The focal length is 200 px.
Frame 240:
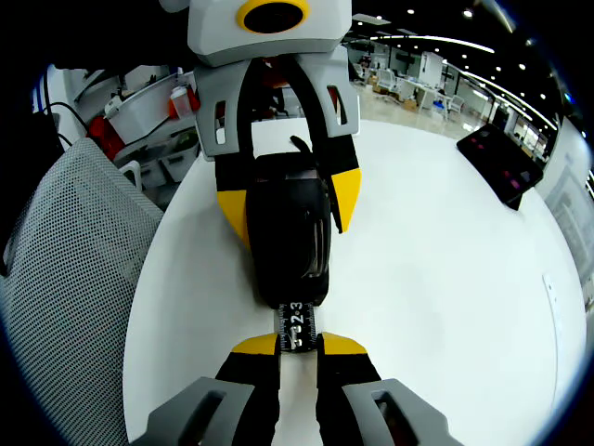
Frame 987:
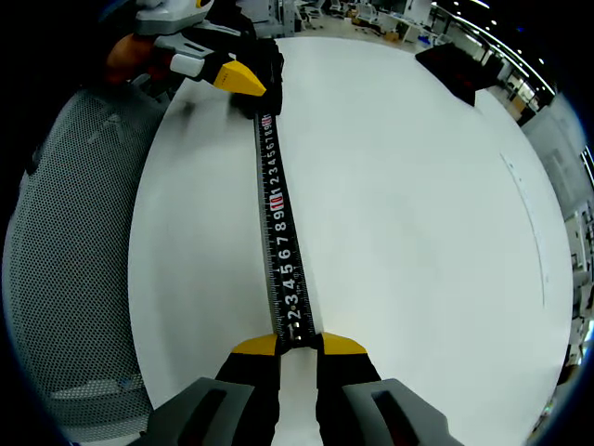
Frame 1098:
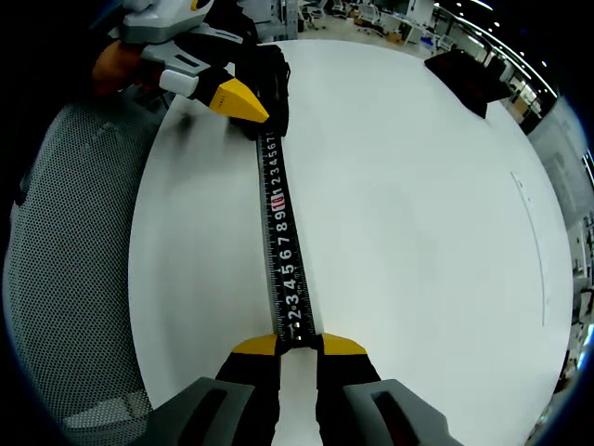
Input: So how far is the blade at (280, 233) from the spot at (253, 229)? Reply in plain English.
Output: About 3.1 centimetres.
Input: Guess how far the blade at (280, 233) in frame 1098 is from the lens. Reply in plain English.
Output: 12.4 centimetres from the camera.
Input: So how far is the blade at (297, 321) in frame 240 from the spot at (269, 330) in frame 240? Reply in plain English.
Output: About 2.3 centimetres.
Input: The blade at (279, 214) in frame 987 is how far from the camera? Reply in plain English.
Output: The camera is 12.8 centimetres from the blade at (279, 214) in frame 987.
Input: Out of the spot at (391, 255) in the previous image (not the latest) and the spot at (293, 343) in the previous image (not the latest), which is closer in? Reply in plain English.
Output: The spot at (293, 343) in the previous image (not the latest) is closer.
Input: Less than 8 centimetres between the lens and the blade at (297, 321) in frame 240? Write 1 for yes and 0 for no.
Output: 0
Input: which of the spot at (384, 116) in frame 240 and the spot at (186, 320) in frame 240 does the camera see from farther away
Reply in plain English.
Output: The spot at (384, 116) in frame 240 is further.
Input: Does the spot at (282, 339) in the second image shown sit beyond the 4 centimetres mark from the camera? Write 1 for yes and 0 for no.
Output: 1
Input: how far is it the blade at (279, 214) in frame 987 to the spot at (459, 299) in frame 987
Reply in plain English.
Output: Around 17.4 centimetres, point to point.
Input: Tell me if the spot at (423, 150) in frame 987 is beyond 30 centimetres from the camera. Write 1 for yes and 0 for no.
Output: 0
